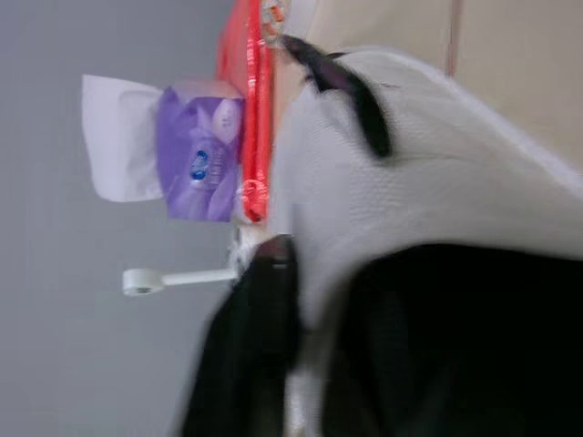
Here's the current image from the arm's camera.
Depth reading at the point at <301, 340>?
71mm or so.
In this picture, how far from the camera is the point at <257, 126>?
Maybe 300mm.
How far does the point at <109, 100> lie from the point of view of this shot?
The camera is 318mm from the point at <109, 100>.
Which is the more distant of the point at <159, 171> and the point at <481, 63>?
The point at <159, 171> lies farther out.
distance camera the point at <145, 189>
Roughly 357mm from the viewpoint.
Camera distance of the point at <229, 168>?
Maybe 323mm.
